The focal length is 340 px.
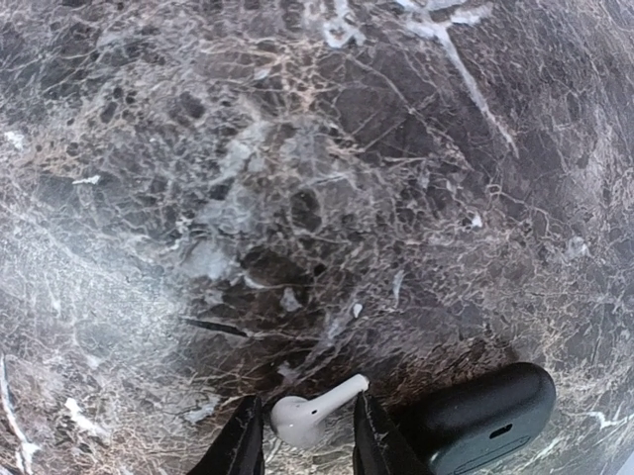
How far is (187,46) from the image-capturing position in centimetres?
7.3

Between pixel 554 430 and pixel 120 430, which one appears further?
pixel 554 430

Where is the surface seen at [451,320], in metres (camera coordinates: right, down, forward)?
(0.046, 0.026, 0.100)

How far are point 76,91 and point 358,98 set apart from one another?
0.247 feet

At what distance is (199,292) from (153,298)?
0.014m

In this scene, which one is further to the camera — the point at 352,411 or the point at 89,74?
the point at 352,411

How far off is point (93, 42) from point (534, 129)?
135 millimetres

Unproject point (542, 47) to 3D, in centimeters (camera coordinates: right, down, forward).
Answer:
(8.1, -6.6, 8.5)

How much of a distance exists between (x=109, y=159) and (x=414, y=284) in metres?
0.091

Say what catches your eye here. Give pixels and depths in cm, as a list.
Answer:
- white earbud (312,408): 9.3 cm
- closed black case (475,419): 8.8 cm

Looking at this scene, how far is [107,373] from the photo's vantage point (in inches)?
3.46

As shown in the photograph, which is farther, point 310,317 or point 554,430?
point 554,430

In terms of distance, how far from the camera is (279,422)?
0.093m

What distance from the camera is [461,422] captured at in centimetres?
8.8

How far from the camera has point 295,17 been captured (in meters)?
0.075

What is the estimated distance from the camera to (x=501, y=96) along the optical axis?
0.087m

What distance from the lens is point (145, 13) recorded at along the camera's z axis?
0.224 feet

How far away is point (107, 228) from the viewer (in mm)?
79
